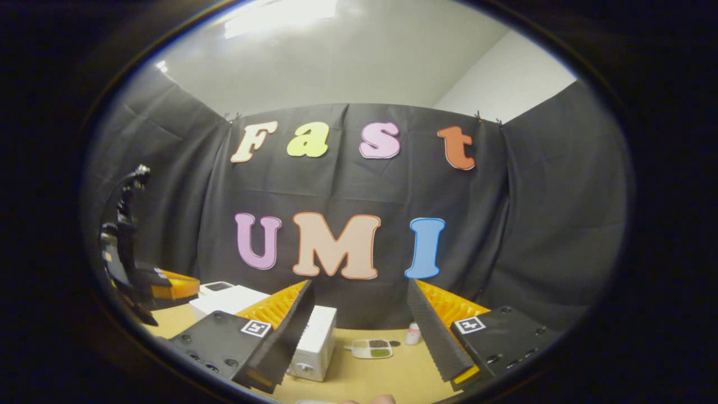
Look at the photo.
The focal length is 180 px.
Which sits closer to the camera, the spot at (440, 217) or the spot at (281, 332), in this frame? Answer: spot at (281, 332)
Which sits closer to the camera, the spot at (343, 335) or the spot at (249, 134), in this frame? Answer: spot at (343, 335)
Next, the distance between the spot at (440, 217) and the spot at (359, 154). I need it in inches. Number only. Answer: 19.6
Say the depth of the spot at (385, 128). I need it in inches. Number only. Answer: 32.6
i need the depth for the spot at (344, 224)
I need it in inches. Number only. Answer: 30.1
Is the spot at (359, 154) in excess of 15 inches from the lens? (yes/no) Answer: Yes.
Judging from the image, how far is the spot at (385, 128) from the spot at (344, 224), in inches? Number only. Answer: 22.7
